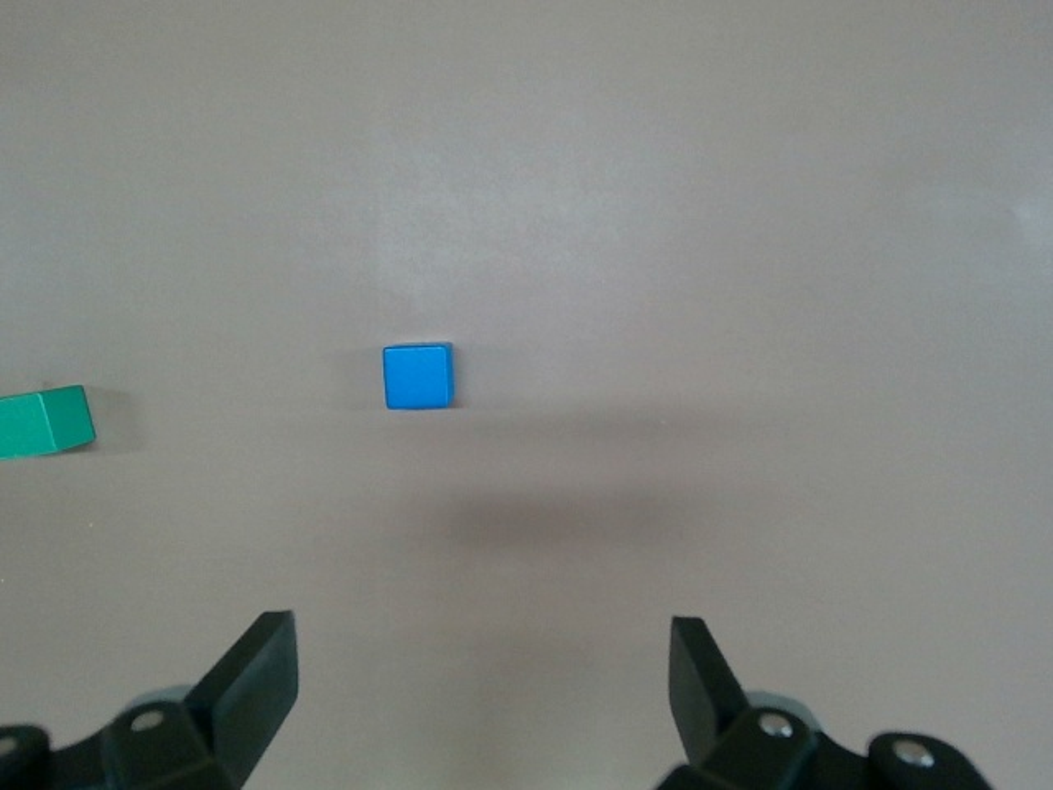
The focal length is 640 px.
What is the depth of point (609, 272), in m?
0.54
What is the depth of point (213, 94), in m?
0.51
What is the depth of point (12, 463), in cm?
55.4
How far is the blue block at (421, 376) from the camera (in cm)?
50.3
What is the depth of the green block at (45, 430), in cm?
50.8
